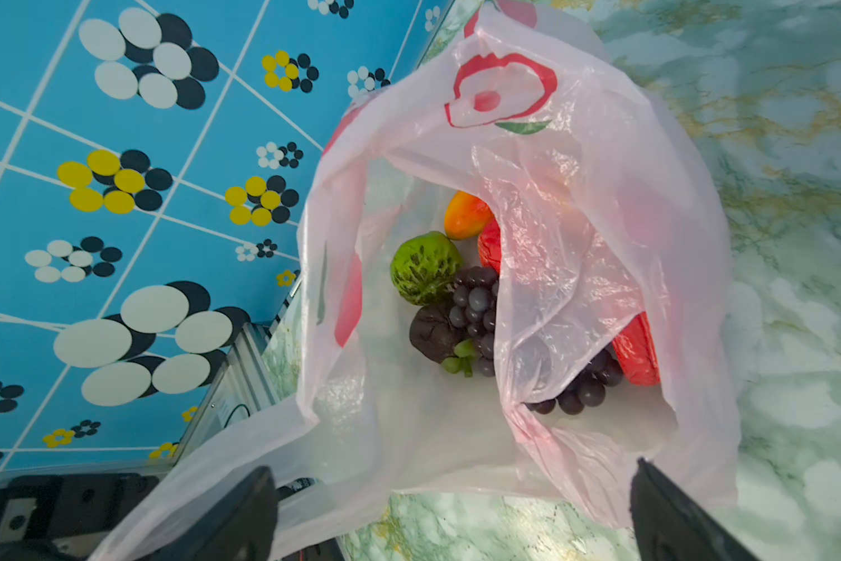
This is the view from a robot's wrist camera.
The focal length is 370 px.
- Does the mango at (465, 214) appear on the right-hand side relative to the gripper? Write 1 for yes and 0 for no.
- 1
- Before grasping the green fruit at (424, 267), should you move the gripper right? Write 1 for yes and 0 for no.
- 0
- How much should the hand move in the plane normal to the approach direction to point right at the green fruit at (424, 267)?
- left: 2.0 cm; down: 6.6 cm
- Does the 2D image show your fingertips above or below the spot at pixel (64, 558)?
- above
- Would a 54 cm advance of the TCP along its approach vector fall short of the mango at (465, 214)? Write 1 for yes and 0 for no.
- 0
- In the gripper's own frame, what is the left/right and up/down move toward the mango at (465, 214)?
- right: 1.8 cm; down: 2.9 cm
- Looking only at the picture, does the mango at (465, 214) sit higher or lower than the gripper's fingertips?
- higher
